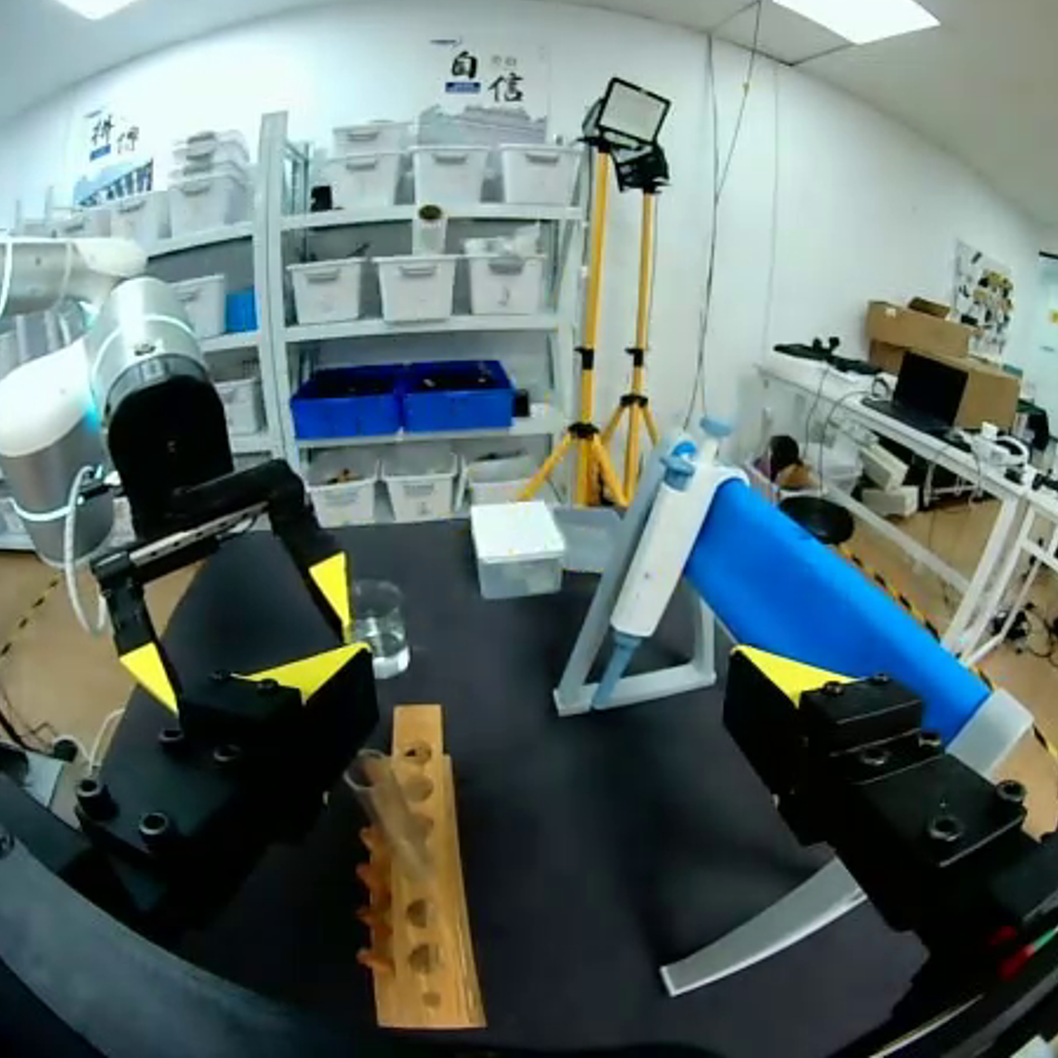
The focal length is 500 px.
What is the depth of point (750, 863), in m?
0.276
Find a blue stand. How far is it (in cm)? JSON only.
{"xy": [828, 611], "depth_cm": 19.2}
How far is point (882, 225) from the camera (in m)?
2.455
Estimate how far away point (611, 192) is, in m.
2.070
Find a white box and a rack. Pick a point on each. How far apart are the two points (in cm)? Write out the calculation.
White box: at (517, 545), depth ~ 59.2 cm
Rack: at (415, 894), depth ~ 19.8 cm
Difference across the image ~ 15.7 cm
Depth difference = 59.2 - 19.8 = 39.4 cm
Distance = sqrt(difference across the image**2 + depth difference**2) = sqrt(15.7**2 + 39.4**2) = 42.4 cm
